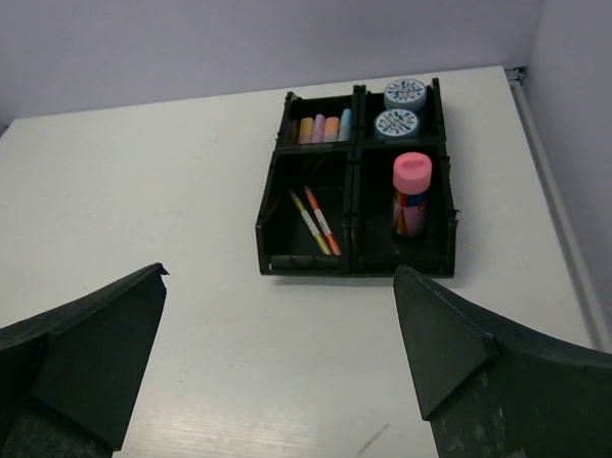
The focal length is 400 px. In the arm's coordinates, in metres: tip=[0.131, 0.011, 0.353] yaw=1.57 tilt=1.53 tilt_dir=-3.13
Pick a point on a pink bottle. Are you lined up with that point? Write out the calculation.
Pink bottle: at (410, 191)
Spot straight below the gripper: (366, 439)
Gap right in the image ≈ 0.085 m
Gap up in the image ≈ 0.239 m
Image right, in the arm's axes = (cos(yaw), sin(yaw)) = (cos(1.57), sin(1.57)) = (0.001, 1.000)
Image up, in the arm's axes = (-sin(yaw), cos(yaw)) = (-1.000, 0.001)
Move = gap right · image right + gap up · image up = 0.085 · (0.001, 1.000) + 0.239 · (-1.000, 0.001) = (-0.239, 0.085) m
Goal = tip + move = (0.131, 0.011) + (-0.239, 0.085) = (-0.108, 0.096) m
Distance to move = √((-0.239)² + 0.085²) = 0.254 m
Lined up (within 0.02 m)? 0.254 ≥ 0.02, so no
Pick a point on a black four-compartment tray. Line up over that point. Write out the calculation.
Black four-compartment tray: at (264, 226)
Spot straight below the gripper: (366, 439)
Gap right in the image ≈ -0.101 m
Gap up in the image ≈ 0.240 m
Image right, in the arm's axes = (cos(yaw), sin(yaw)) = (cos(1.57), sin(1.57)) = (0.001, 1.000)
Image up, in the arm's axes = (-sin(yaw), cos(yaw)) = (-1.000, 0.001)
Move = gap right · image right + gap up · image up = -0.101 · (0.001, 1.000) + 0.240 · (-1.000, 0.001) = (-0.240, -0.101) m
Goal = tip + move = (0.131, 0.011) + (-0.240, -0.101) = (-0.109, -0.090) m
Distance to move = √((-0.240)² + (-0.101)²) = 0.260 m
Lined up before the move (within 0.02 m)? 0.260 ≥ 0.02, so no
